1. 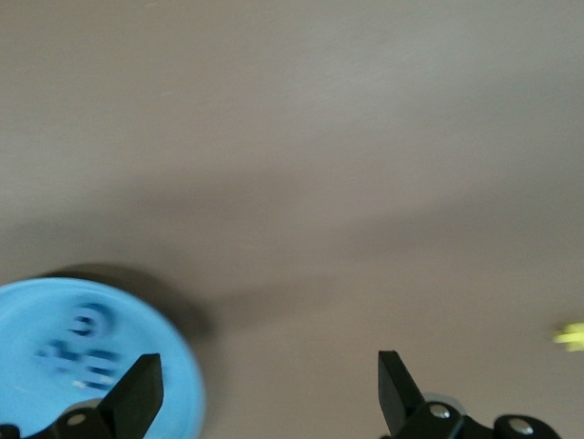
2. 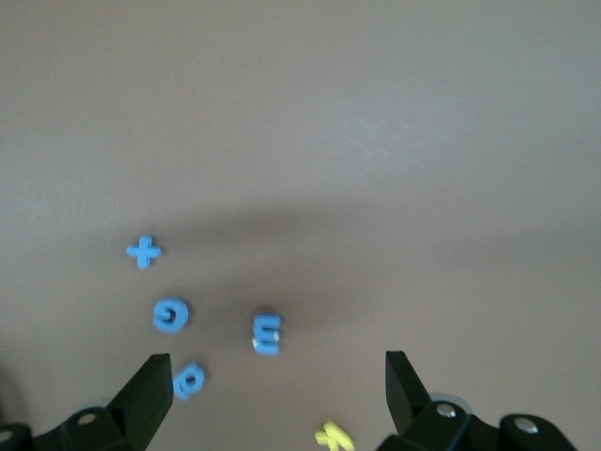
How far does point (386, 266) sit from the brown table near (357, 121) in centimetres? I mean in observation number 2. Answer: 13.5
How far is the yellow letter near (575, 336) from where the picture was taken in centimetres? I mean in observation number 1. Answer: 32.3
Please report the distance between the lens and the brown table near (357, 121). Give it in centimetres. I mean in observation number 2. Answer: 32.4
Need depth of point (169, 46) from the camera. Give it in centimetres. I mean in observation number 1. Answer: 25.7
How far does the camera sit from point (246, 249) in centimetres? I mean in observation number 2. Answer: 34.2
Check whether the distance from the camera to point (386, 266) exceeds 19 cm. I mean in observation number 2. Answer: yes
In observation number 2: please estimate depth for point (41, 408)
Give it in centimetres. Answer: 37.1
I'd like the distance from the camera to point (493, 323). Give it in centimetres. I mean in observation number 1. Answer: 32.2
